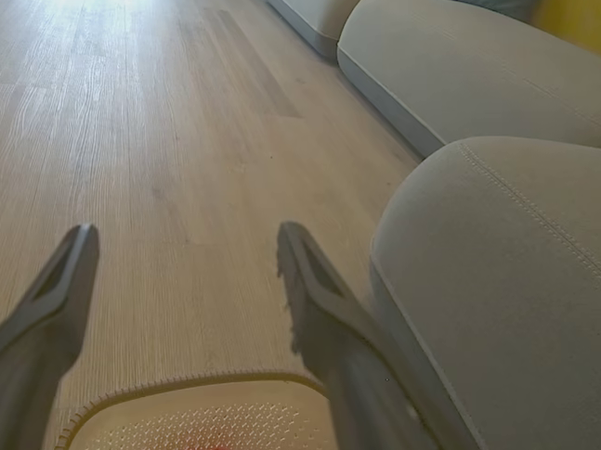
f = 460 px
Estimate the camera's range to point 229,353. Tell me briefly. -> The camera is separated from point 229,353 by 0.668 meters.
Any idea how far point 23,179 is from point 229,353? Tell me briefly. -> The actual distance between point 23,179 and point 229,353 is close to 0.520 meters.
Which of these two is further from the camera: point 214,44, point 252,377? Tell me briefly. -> Of the pair point 214,44 and point 252,377, the one farther out is point 214,44.
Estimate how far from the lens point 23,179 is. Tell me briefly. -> Seen from the camera, point 23,179 lies at a depth of 0.792 meters.
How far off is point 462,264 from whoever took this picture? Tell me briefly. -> Point 462,264 is at a depth of 0.602 meters.
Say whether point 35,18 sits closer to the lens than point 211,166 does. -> no
